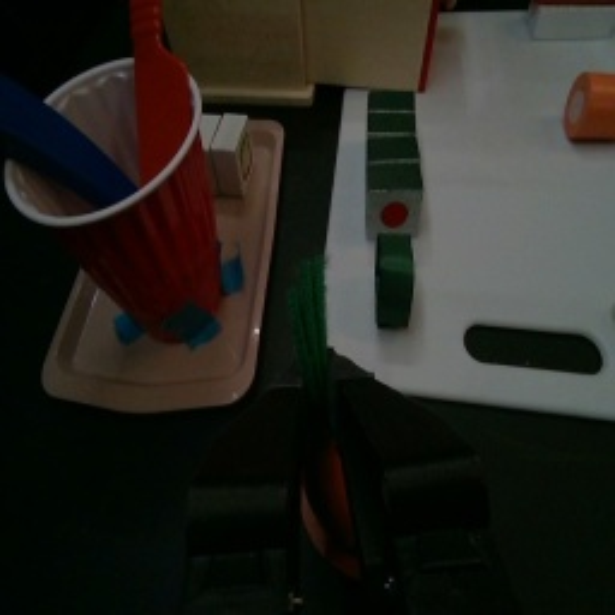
**How far are the surface at (503, 508) and the surface at (510, 258) from each other, in centimetres?**
13.1 centimeters.

**Find the depth of the surface at (491, 445). Answer in centimetres.**
21.8 centimeters.

**Please estimate how far the surface at (443, 70) lies from the surface at (556, 150). Answer in centimetres.**
12.1 centimeters.

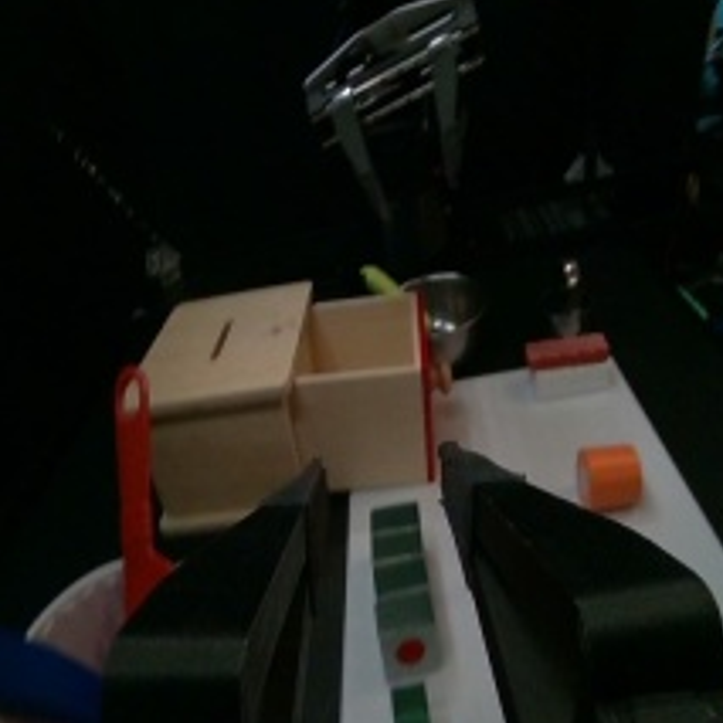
**How far are the surface at (402, 656) and the surface at (310, 154) from each other, in centimetres?**
64.7 centimeters.

**Find the depth of the surface at (266, 405). Answer in centimetres.**
42.8 centimeters.

**Please estimate how far the surface at (707, 510) lies from the surface at (341, 687). Answer in centimetres.**
28.2 centimeters.

